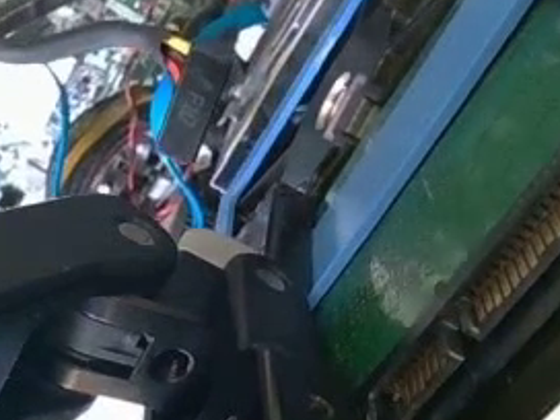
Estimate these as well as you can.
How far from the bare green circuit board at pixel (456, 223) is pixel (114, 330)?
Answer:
Approx. 48 millimetres.
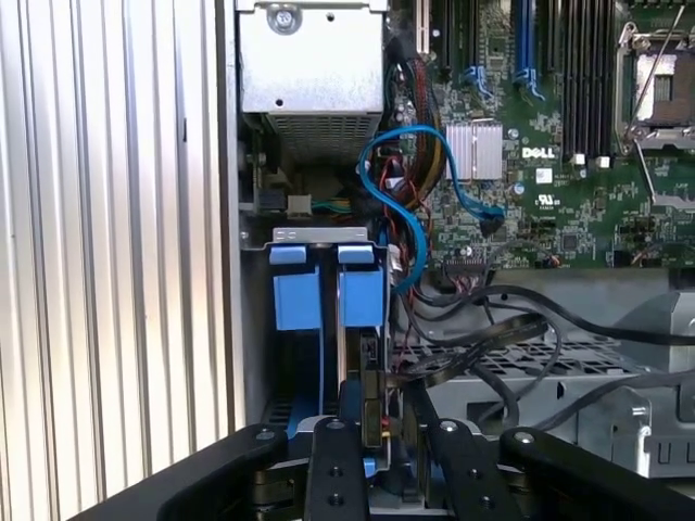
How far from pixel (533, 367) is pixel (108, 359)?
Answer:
Approx. 324 millimetres.
